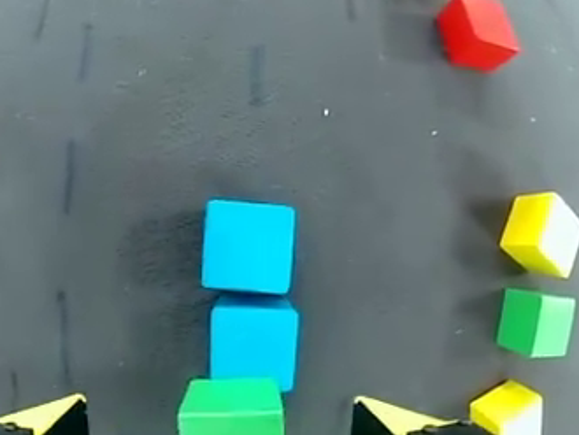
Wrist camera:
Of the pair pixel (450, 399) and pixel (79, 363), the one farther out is pixel (450, 399).
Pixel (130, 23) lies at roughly 16 centimeters from the camera.
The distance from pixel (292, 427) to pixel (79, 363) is 10 centimeters.
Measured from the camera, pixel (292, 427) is 15 centimeters away.
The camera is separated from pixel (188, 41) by 16 centimeters.
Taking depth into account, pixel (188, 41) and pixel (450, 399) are 22 centimeters apart.
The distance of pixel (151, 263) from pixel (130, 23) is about 12 centimeters.
